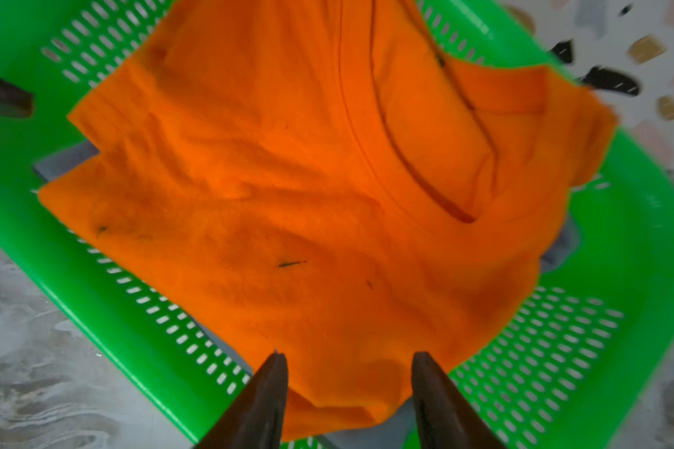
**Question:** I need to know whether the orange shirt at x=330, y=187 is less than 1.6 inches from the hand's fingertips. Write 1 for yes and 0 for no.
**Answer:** 0

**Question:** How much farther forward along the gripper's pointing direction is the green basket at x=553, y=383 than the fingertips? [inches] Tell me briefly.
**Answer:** Estimated 1.3 inches.

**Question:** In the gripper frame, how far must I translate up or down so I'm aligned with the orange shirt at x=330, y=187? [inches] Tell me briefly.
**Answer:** Shift 1.4 inches up.

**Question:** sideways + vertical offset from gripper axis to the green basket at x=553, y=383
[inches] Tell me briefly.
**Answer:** Go 4.7 inches to the right and 2.4 inches down.

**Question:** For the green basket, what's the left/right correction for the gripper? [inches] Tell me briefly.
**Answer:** It's 4.7 inches to the right.

